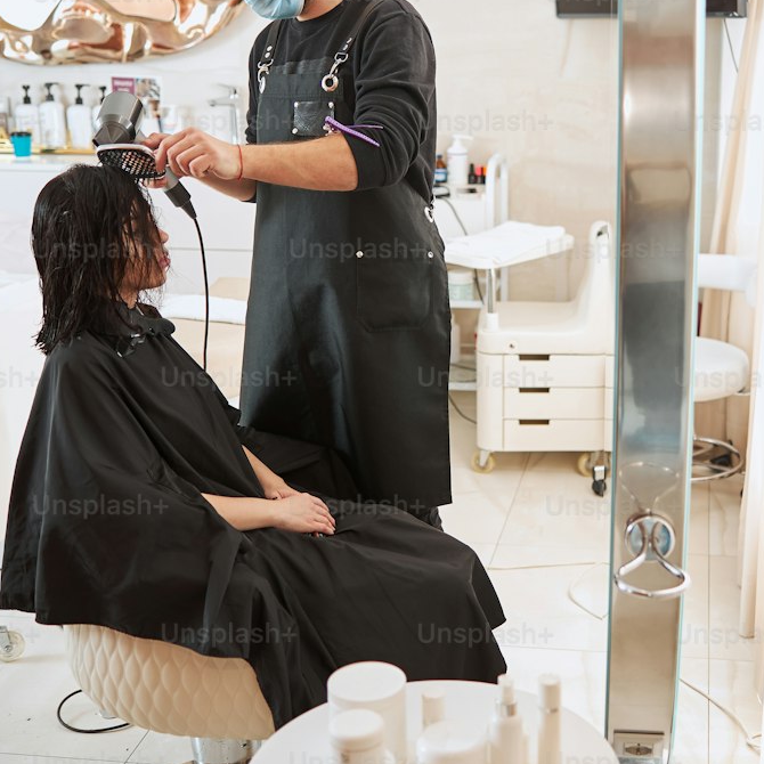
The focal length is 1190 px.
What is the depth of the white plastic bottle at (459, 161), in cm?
434.4
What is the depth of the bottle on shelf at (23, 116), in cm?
461.7
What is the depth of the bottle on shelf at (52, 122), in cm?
457.8
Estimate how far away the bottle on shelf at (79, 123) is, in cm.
460.2
